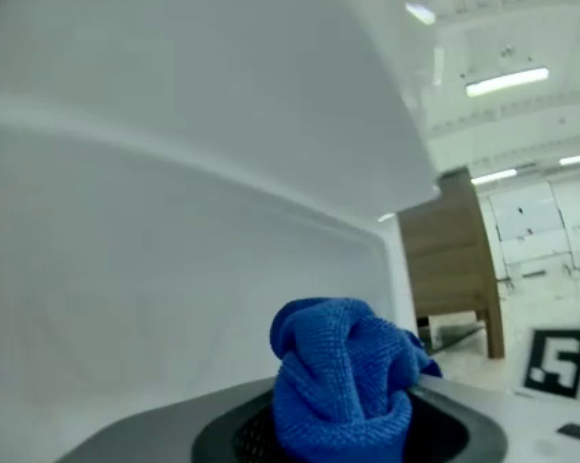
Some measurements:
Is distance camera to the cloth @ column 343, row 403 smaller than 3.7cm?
no
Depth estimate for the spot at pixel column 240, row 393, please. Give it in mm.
74mm
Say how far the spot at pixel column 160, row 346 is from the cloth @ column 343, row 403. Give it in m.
0.177m
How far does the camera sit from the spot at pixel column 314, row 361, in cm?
6.6cm
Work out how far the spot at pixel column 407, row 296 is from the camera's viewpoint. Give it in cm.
13.1cm
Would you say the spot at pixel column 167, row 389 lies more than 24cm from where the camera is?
no
